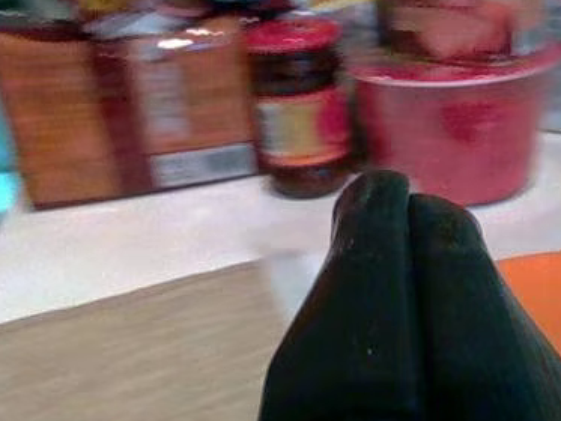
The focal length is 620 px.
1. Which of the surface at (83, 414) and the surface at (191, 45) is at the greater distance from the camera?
surface at (191, 45)
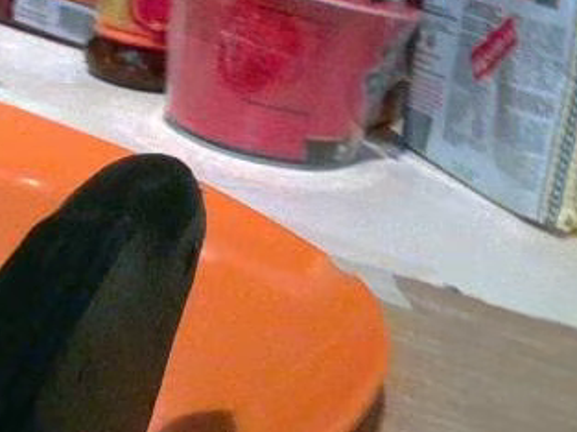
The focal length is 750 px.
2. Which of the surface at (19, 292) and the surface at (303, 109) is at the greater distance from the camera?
surface at (303, 109)
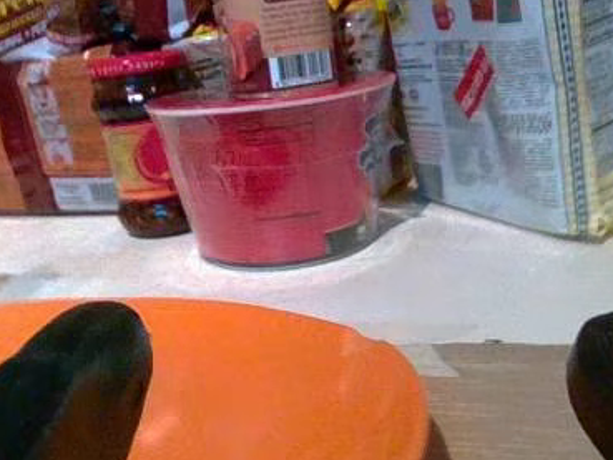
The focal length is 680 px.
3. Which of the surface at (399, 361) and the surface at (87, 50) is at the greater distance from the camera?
surface at (87, 50)
